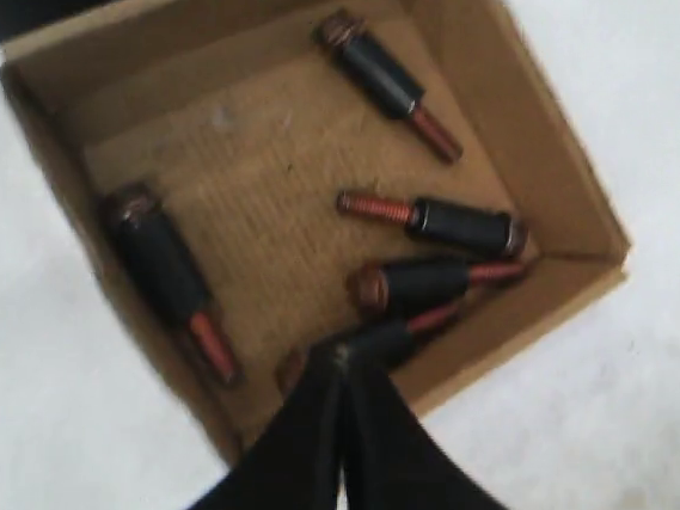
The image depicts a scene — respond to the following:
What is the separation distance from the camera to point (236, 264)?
21.1 centimetres

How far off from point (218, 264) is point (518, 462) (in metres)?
0.146

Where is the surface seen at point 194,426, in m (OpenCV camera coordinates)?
(-0.051, 0.060, 0.211)

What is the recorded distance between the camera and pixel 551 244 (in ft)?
0.785

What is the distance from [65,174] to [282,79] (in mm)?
84

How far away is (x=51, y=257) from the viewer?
0.642ft

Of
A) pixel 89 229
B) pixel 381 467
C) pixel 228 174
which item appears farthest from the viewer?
pixel 228 174

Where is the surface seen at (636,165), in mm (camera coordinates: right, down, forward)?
(132, -40, 266)

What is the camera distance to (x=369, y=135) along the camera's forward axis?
0.742ft

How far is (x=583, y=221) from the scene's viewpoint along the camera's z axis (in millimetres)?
223

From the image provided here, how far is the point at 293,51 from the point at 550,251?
0.424 feet

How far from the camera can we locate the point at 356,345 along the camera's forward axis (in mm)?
194

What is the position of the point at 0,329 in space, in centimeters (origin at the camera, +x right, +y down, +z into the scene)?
(-11.0, 2.4, 19.2)

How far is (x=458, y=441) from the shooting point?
0.239 meters

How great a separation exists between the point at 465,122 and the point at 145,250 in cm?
13.4

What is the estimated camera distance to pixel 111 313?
20.2 cm

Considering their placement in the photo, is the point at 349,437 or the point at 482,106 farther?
the point at 482,106

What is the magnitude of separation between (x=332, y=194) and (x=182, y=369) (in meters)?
0.083

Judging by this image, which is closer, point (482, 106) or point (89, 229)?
point (89, 229)

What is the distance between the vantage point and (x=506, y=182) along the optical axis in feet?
0.792

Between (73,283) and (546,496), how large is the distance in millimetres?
202

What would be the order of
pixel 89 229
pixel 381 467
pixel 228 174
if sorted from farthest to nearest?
pixel 228 174 > pixel 89 229 > pixel 381 467

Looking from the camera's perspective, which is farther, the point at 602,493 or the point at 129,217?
the point at 602,493
